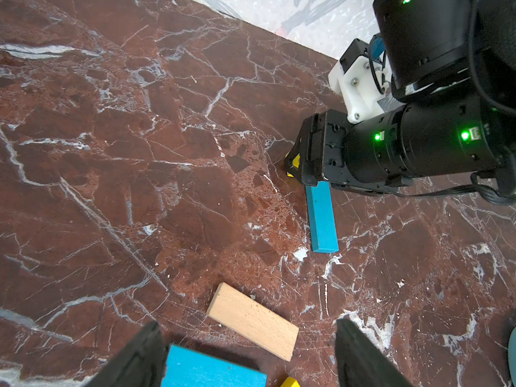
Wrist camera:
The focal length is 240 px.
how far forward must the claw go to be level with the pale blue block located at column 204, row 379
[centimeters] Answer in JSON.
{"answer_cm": 4.8}
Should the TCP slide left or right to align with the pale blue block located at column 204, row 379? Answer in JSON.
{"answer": "left"}
